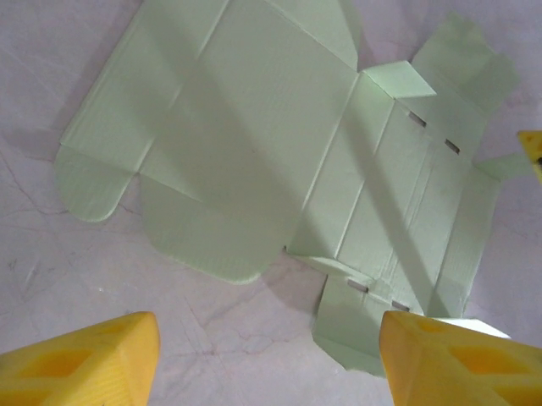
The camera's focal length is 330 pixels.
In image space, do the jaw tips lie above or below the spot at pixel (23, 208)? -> below
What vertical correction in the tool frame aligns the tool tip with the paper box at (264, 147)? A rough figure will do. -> 0.01 meters up
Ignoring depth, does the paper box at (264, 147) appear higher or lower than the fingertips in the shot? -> higher
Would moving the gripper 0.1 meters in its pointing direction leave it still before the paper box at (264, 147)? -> yes
